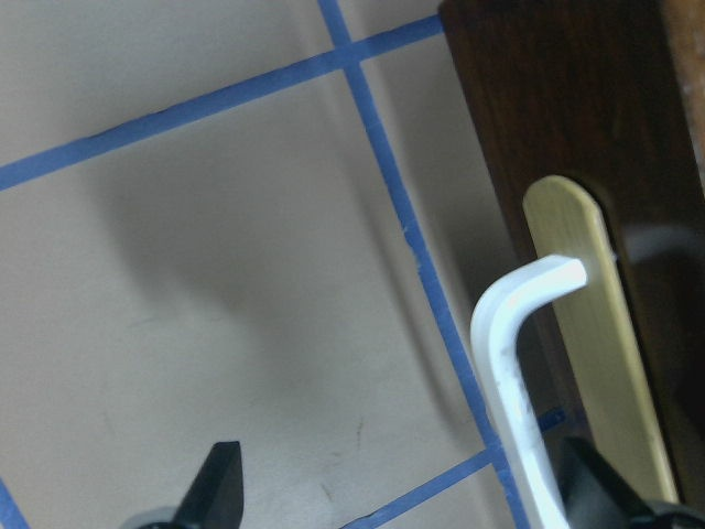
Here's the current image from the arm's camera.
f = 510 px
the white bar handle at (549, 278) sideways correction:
5 centimeters right
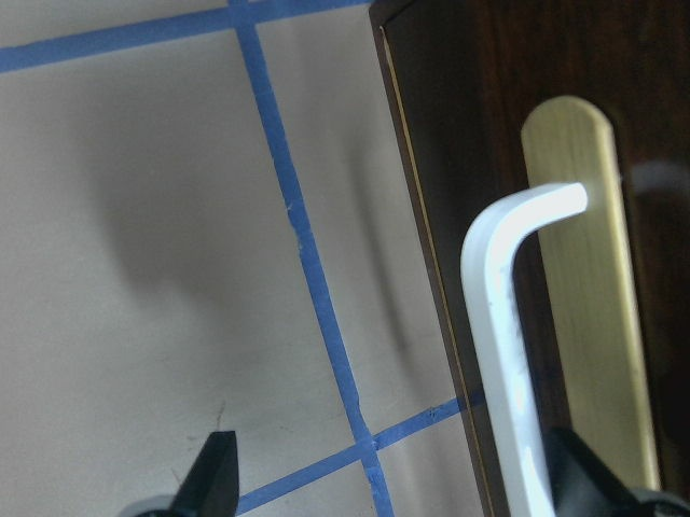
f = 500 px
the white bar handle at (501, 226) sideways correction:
3 centimeters right
